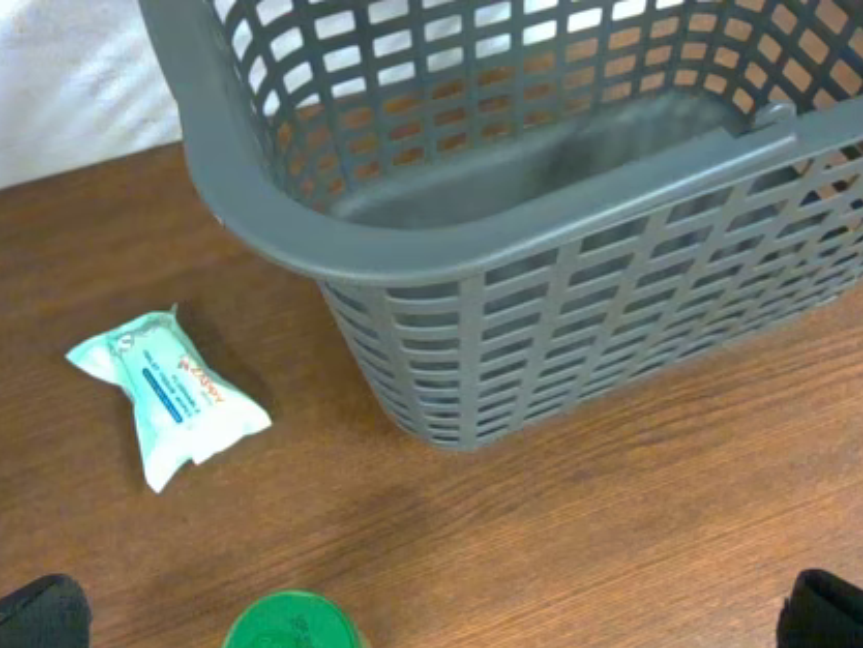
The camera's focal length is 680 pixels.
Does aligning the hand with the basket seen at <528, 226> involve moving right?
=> Yes.
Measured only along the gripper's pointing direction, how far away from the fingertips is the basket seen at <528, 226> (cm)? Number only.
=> 11.9
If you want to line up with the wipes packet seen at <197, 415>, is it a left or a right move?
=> left
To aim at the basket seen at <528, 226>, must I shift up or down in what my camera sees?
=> up
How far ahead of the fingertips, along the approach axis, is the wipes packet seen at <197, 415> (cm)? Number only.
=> 31.2
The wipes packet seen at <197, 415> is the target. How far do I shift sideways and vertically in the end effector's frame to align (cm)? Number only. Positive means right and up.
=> -17.1, -14.6
